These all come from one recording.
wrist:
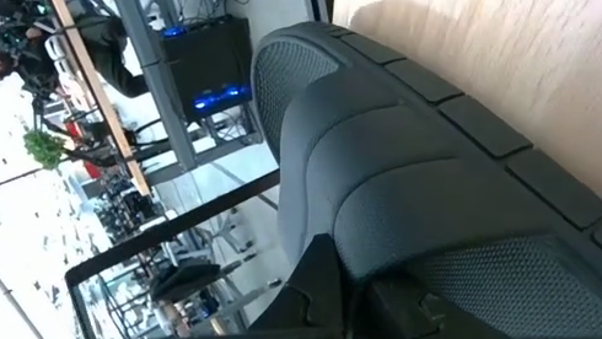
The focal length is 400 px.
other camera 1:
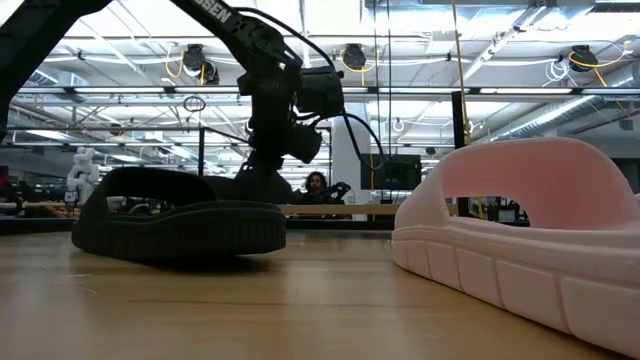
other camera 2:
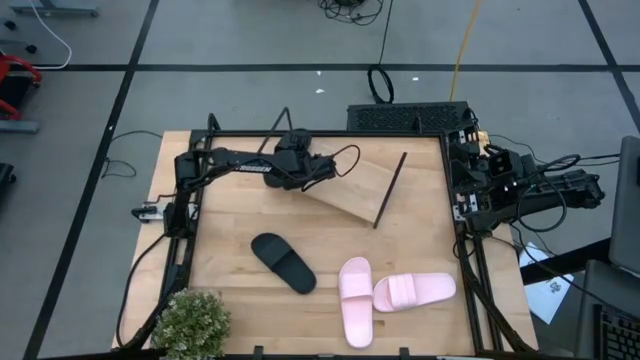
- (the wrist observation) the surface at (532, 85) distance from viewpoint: 0.1m
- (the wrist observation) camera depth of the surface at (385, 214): 0.1m
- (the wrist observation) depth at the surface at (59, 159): 2.2m
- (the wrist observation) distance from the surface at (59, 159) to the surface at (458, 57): 2.5m
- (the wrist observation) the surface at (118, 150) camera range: 2.3m
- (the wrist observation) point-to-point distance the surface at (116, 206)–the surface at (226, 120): 2.4m
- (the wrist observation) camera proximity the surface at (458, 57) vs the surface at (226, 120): The surface at (458, 57)
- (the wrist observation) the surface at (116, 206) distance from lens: 4.3m
